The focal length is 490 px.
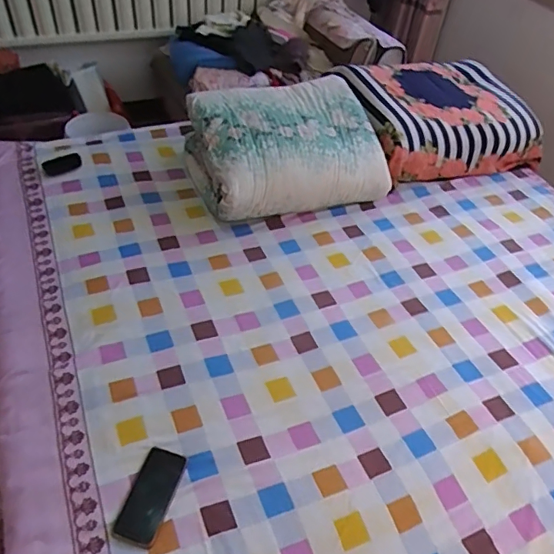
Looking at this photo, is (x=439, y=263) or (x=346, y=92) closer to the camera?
(x=439, y=263)

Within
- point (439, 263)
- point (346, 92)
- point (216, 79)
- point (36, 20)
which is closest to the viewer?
point (439, 263)

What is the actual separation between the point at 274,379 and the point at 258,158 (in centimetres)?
58.0

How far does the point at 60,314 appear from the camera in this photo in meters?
1.11

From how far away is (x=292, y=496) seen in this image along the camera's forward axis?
2.951 ft

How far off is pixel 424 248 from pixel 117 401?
895 mm

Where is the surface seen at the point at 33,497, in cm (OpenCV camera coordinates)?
(-42.4, 38.3, 85.4)

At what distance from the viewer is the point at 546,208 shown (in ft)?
5.08

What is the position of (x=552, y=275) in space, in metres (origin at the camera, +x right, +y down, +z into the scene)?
(0.752, -0.005, 1.342)

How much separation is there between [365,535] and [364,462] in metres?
0.14

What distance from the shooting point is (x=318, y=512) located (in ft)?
2.90

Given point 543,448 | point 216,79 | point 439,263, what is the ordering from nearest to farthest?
1. point 543,448
2. point 439,263
3. point 216,79

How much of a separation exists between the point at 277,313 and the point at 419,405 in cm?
38.1

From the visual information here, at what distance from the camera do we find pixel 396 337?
115.4 cm

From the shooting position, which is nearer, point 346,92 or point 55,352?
point 55,352

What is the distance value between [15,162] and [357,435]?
1.16 m

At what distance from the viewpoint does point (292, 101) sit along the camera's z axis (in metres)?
1.44

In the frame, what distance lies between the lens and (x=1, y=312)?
3.576 feet

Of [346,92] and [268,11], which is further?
[268,11]

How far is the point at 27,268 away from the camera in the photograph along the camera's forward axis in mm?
1154

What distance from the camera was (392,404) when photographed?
1.05m

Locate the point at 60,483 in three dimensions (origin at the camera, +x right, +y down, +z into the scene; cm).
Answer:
(-38.5, 36.7, 87.1)

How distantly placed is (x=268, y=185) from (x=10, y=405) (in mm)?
777
